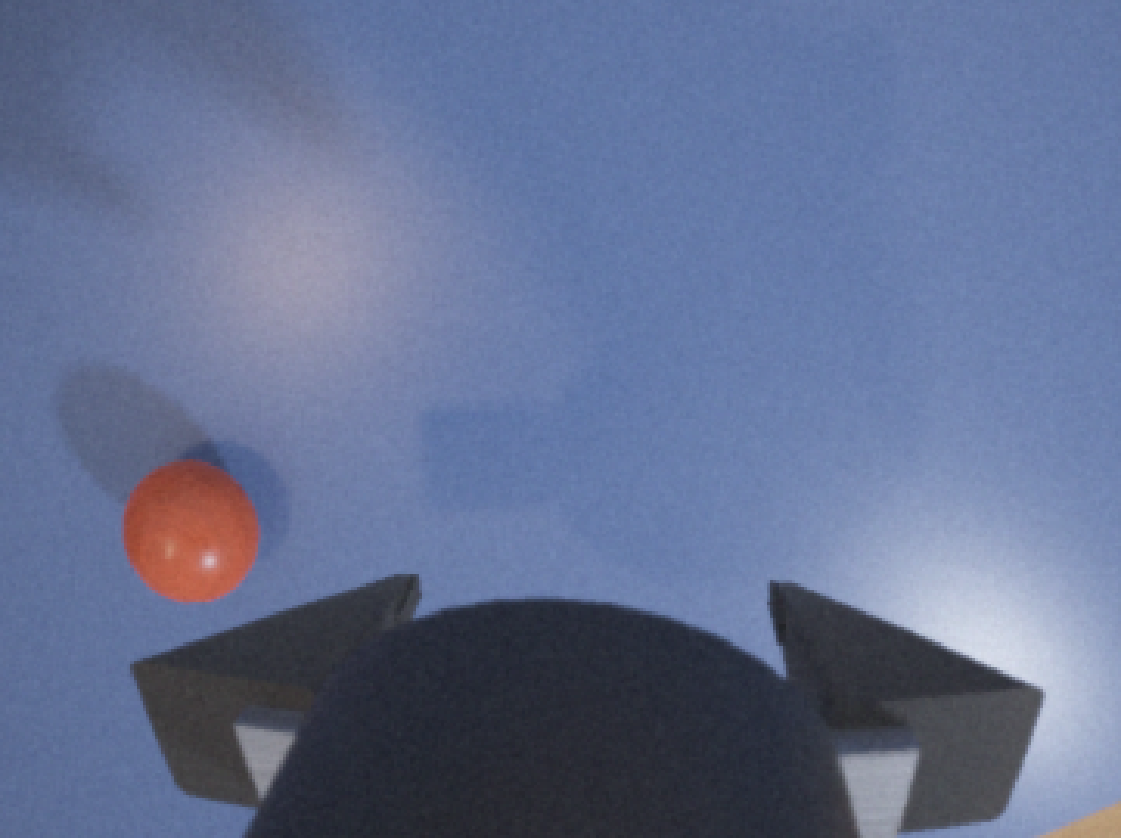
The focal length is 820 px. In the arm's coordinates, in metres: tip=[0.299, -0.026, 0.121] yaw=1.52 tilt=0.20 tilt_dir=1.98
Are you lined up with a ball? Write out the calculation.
Ball: at (190, 532)
Where the gripper would land: (558, 453)
Gap right in the picture ≈ -0.099 m
Gap up in the picture ≈ -0.007 m
Picture right, in the arm's axes = (cos(yaw), sin(yaw)) = (cos(1.52), sin(1.52)) = (0.051, 0.999)
Picture up, in the arm's axes = (-sin(yaw), cos(yaw)) = (-0.999, 0.051)
Move = gap right × picture right + gap up × picture up = -0.099 × (0.051, 0.999) + (-0.007) × (-0.999, 0.051) = (0.002, -0.099) m
Target = tip + move = (0.299, -0.026) + (0.002, -0.099) = (0.301, -0.125) m
Distance to move = √(0.002² + (-0.099)²) = 0.099 m
Lined up (within 0.02 m)? 0.099 ≥ 0.02, so no
